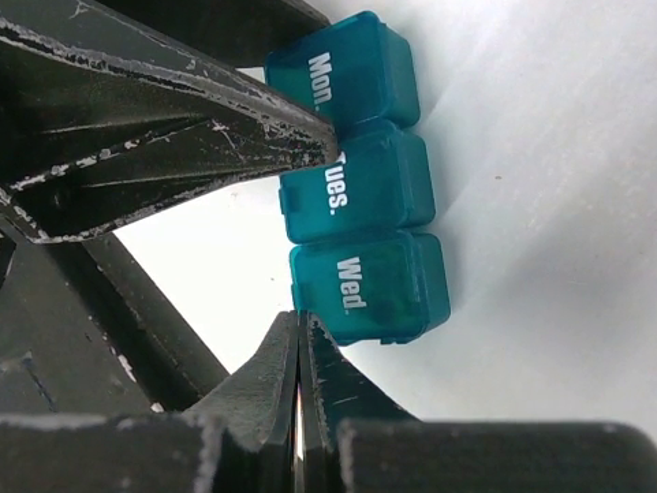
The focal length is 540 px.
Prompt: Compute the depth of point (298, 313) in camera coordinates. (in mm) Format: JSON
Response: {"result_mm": 140}

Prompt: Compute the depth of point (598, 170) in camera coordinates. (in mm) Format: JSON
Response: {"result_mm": 134}

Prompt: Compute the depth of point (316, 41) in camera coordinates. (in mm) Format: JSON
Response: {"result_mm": 147}

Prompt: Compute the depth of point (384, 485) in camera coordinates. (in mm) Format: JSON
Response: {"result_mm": 32}

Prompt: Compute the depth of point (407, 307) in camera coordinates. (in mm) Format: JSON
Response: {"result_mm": 137}

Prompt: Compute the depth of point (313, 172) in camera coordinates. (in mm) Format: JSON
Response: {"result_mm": 147}

